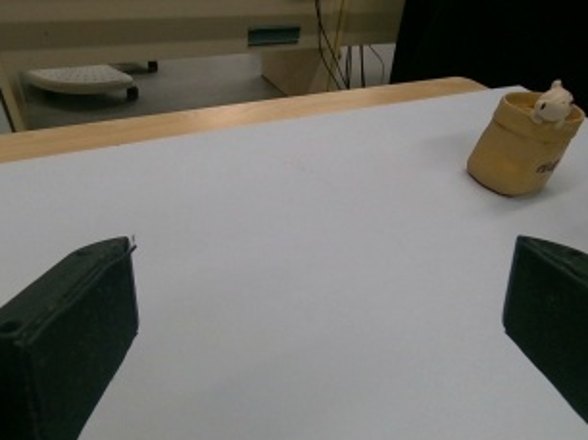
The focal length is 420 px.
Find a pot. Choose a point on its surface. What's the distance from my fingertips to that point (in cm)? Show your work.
Where the fingertips would meet: pixel (312, 258), depth ≈ 11.4 cm
Pot: pixel (525, 145), depth ≈ 36.8 cm
Ahead = object depth - fingertip depth = 36.8 - 11.4 = 25.4 cm
Right of the fingertips ≈ 21.1 cm
Down from the fingertips ≈ -8.4 cm
Straight-line distance = √(ahead² + right² + down²) = √(25.4² + 21.1² + (-8.4)²) = 34.1 cm
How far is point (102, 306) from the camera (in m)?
0.08
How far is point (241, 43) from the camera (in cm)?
150.5
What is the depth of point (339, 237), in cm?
32.8
